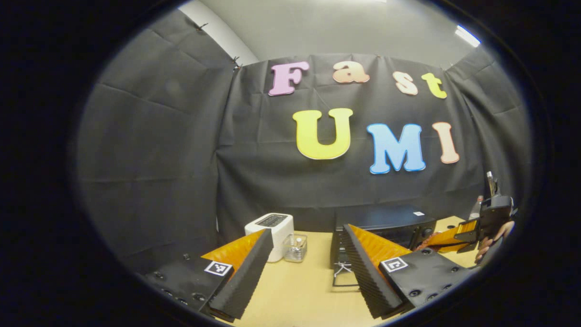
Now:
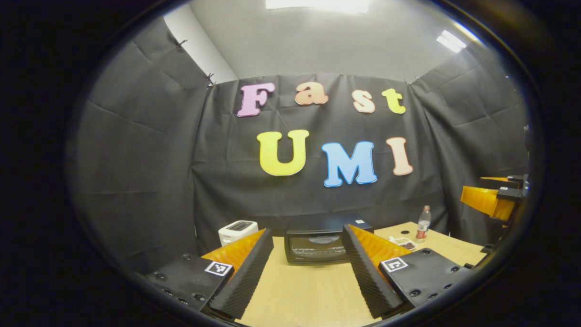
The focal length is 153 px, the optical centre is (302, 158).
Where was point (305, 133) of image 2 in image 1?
[349, 111]
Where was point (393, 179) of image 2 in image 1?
[441, 167]
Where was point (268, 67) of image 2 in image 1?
[297, 51]
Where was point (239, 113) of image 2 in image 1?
[271, 92]
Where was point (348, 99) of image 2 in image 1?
[390, 80]
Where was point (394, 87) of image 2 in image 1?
[432, 72]
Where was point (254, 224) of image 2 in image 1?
[289, 217]
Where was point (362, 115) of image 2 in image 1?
[406, 97]
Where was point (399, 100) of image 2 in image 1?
[439, 85]
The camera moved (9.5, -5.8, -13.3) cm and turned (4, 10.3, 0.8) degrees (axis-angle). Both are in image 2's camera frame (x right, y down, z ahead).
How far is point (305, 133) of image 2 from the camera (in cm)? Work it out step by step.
In image 1: (349, 111)
Lens distortion: too large to triangulate
Estimated depth ≈ 104.7 cm
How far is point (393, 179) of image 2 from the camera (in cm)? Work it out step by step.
In image 1: (441, 167)
Lens distortion: too large to triangulate
Estimated depth ≈ 94.3 cm
